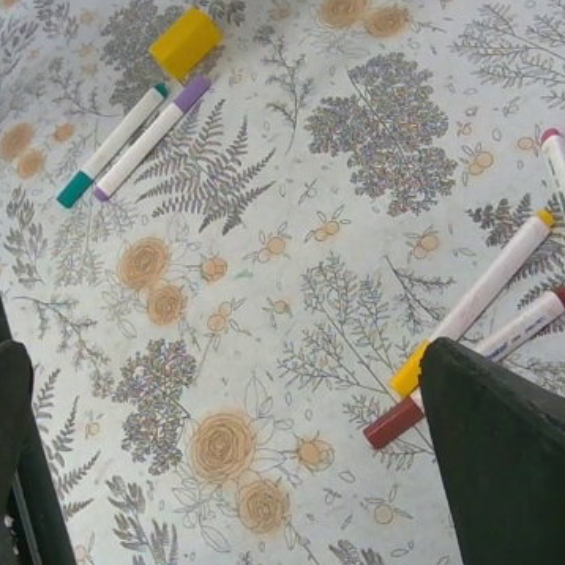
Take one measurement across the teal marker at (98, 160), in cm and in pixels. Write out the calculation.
True span ≈ 12.6 cm
Edges: (61, 204), (165, 84)
Apparent span = √((165 - 61)² + (204 - 84)²) = 159 px
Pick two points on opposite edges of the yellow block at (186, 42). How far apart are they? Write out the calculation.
True span ≈ 5.3 cm
Edges: (162, 67), (210, 19)
Apparent span = √((210 - 162)² + (67 - 19)²) = 68 px
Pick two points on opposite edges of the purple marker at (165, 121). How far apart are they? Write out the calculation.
True span ≈ 12.5 cm
Edges: (96, 197), (206, 77)
Apparent span = √((206 - 96)² + (197 - 77)²) = 163 px
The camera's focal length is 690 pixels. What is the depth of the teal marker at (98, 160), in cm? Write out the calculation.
Depth = focal length · true span / apparent span = 690 · 12.6 / 159 = 54.7 cm
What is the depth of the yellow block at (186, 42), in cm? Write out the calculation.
Depth = focal length · true span / apparent span = 690 · 5.3 / 68 = 53.8 cm
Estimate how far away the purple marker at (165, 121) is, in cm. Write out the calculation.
Depth = focal length · true span / apparent span = 690 · 12.5 / 163 = 52.9 cm
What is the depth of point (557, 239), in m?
0.355
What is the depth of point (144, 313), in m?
0.453
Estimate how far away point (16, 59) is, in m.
0.668
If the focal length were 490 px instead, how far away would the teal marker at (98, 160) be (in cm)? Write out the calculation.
Depth = focal length · true span / apparent span = 490 · 12.6 / 159 = 38.8 cm
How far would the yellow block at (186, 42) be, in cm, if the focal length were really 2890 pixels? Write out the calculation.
Depth = focal length · true span / apparent span = 2890 · 5.3 / 68 = 225.2 cm
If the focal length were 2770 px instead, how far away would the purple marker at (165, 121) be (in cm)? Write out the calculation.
Depth = focal length · true span / apparent span = 2770 · 12.5 / 163 = 212.4 cm
